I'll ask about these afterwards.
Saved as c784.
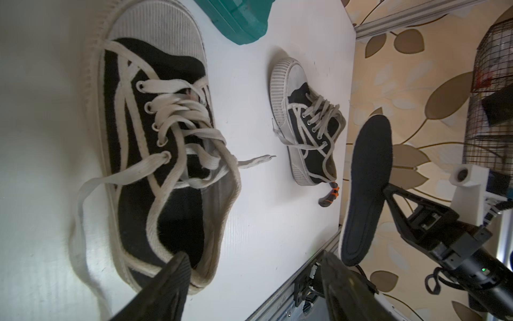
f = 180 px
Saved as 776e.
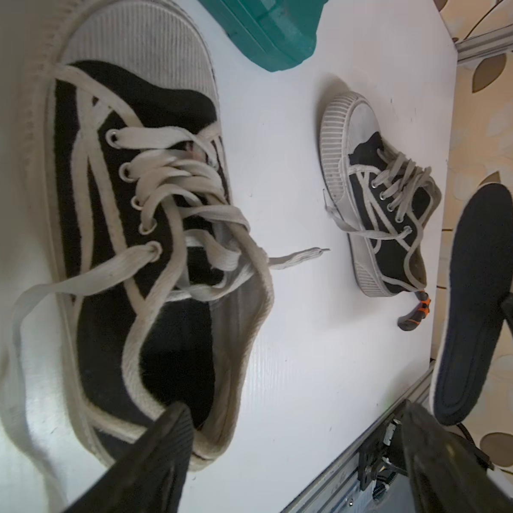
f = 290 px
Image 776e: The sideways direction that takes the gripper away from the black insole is left.
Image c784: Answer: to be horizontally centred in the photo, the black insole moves left.
